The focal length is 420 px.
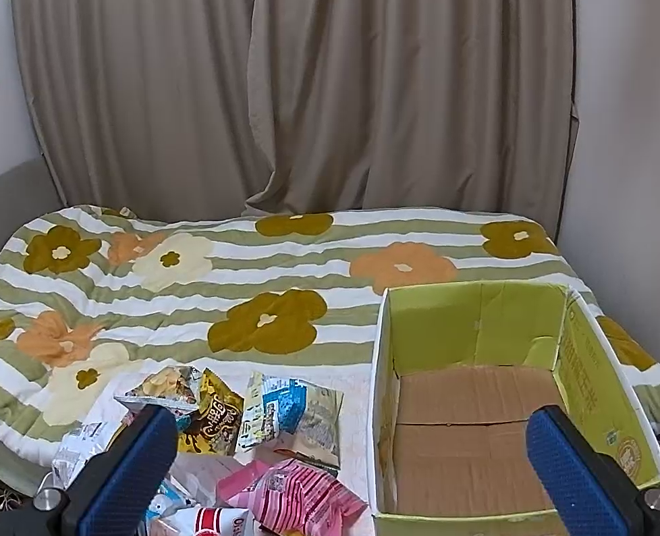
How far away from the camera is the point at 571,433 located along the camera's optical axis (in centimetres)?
8.9

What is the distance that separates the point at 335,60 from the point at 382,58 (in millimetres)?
164

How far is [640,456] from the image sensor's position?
0.874 feet

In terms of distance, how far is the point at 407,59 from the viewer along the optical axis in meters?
1.313

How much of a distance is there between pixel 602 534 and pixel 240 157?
164.8 centimetres

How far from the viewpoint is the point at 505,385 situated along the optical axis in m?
0.496

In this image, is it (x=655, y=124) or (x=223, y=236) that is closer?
(x=655, y=124)

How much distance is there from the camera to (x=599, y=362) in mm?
379

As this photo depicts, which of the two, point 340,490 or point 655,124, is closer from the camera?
point 340,490

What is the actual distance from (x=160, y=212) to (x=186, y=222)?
0.240 metres

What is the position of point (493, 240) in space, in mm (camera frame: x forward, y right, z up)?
(1233, 512, 90)

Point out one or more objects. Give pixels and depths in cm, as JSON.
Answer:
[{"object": "open green cardboard box", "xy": [505, 412], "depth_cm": 45.7}, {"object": "flowered striped quilt", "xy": [241, 297], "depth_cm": 109.2}, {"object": "pink striped bag", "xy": [292, 499], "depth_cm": 31.9}]

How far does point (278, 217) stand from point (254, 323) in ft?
1.883

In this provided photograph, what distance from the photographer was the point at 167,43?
1323 millimetres

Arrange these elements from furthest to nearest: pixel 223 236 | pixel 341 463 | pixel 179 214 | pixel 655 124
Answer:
pixel 179 214
pixel 223 236
pixel 655 124
pixel 341 463

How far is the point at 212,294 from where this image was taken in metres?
1.111

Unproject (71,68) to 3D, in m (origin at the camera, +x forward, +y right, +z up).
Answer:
(1.328, -1.077, 0.839)

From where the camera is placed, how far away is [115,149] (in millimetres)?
1582
